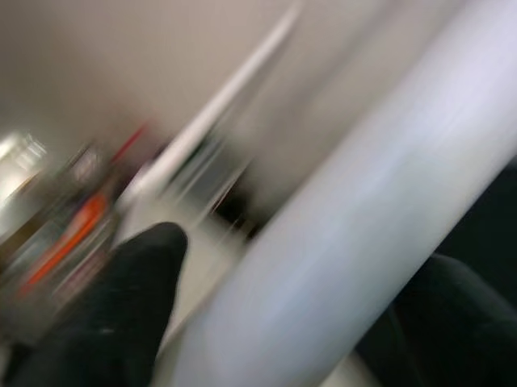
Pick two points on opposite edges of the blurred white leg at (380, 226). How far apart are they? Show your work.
Physical size ≈ 3.3 cm
Opposite edges: (316, 172), (423, 262)
Size in the image = √((423 - 316)² + (262 - 172)²) = 140 px
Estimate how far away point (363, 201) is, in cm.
7.1
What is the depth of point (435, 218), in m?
0.073
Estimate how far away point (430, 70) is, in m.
0.077
